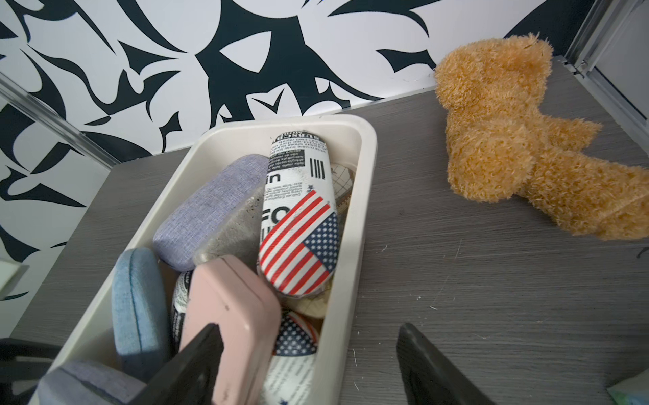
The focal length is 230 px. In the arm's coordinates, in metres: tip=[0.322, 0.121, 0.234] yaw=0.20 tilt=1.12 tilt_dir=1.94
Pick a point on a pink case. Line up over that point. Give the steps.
Pink case: pixel (233, 300)
Spot straight below the gripper: (344, 348)
Offset right in the image ~ -0.064 m
Offset up in the image ~ 0.024 m
Image right, in the arm's axes = (cos(yaw), sin(yaw)) = (cos(0.20), sin(0.20)) = (0.980, 0.199)
Image up, in the arm's axes = (-sin(yaw), cos(yaw)) = (-0.199, 0.980)
Move = offset right * image right + offset up * image up = -0.064 * (0.980, 0.199) + 0.024 * (-0.199, 0.980) = (-0.067, 0.011) m
Goal = tip + move = (0.322, 0.121) + (-0.067, 0.011) = (0.255, 0.132) m
Distance to move = sqrt((-0.067)**2 + 0.011**2) = 0.068 m
Lined up already (within 0.02 m)? 0.068 >= 0.02, so no
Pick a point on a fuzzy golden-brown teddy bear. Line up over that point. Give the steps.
Fuzzy golden-brown teddy bear: pixel (512, 149)
Spot straight below the gripper: (344, 348)
Offset right in the image ~ 0.147 m
Offset up in the image ~ 0.129 m
Image right, in the arm's axes = (cos(yaw), sin(yaw)) = (cos(0.20), sin(0.20)) = (0.980, 0.199)
Image up, in the arm's axes = (-sin(yaw), cos(yaw)) = (-0.199, 0.980)
Move = offset right * image right + offset up * image up = 0.147 * (0.980, 0.199) + 0.129 * (-0.199, 0.980) = (0.118, 0.156) m
Goal = tip + move = (0.322, 0.121) + (0.118, 0.156) = (0.440, 0.277) m
Distance to move = sqrt(0.118**2 + 0.156**2) = 0.196 m
Lined up already (within 0.02 m)? 0.196 >= 0.02, so no
